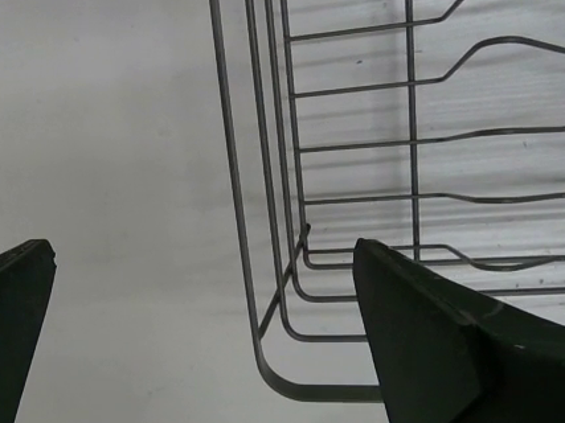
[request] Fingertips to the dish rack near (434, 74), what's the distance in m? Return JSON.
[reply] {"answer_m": 0.202}
